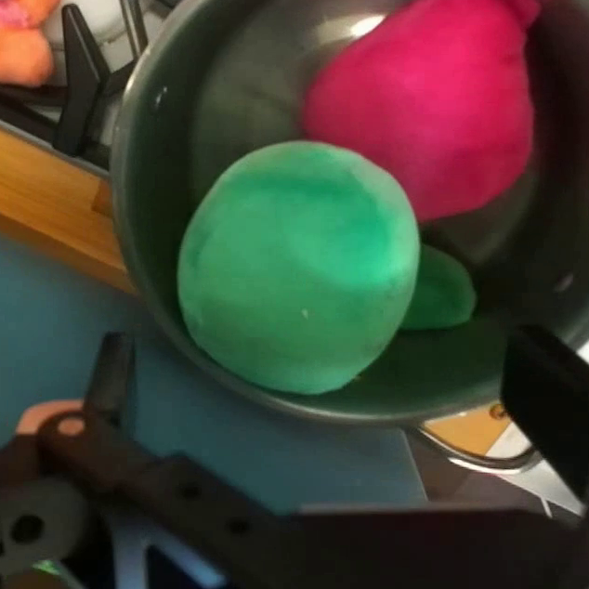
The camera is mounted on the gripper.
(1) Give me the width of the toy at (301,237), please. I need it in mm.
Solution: Approx. 57 millimetres.
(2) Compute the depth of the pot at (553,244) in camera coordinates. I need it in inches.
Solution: Approx. 7.8 inches.
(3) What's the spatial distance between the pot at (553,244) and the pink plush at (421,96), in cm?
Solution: Approx. 6.5 centimetres.
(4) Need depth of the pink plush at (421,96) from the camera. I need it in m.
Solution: Approx. 0.171 metres.
